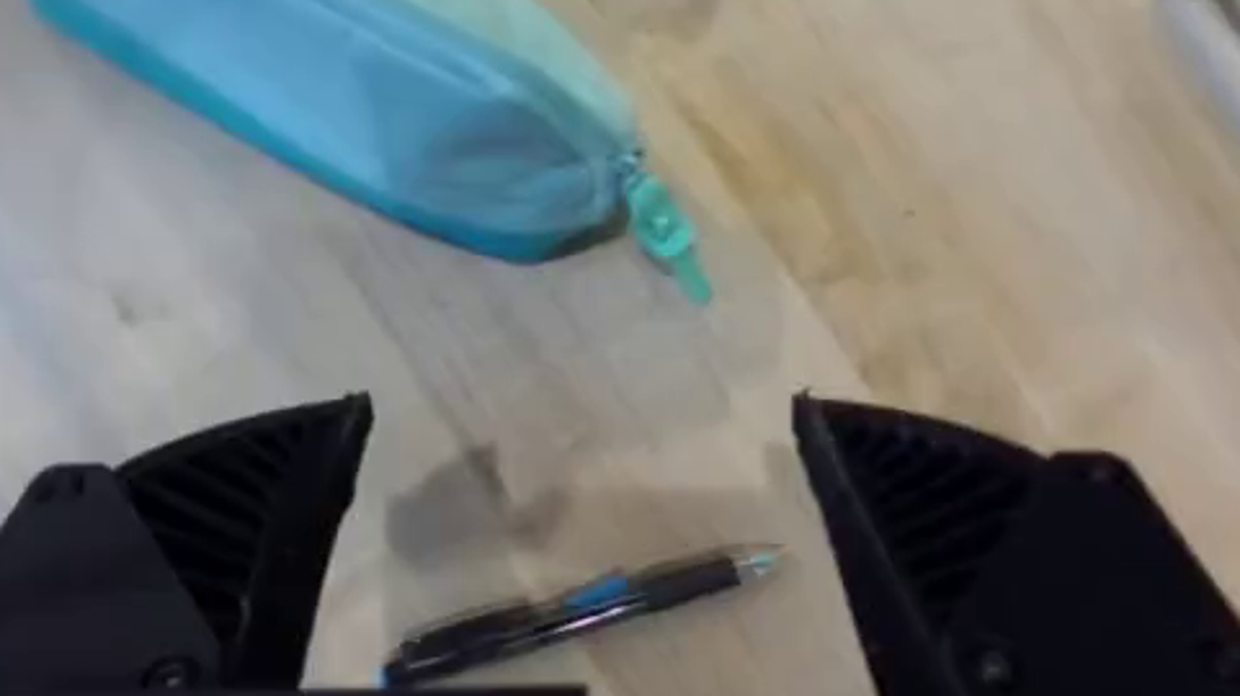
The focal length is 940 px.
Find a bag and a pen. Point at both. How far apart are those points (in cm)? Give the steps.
Bag: pixel (367, 55), depth ≈ 26.4 cm
Pen: pixel (498, 632), depth ≈ 32.7 cm
Gap across the image ≈ 18.5 cm
Depth gap = 32.7 - 26.4 = 6.3 cm
Total distance = √(gap across the image² + depth gap²) = √(18.5² + 6.3²) = 19.5 cm
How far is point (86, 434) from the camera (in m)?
0.340
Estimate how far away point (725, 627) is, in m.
0.335
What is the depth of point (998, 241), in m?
0.351
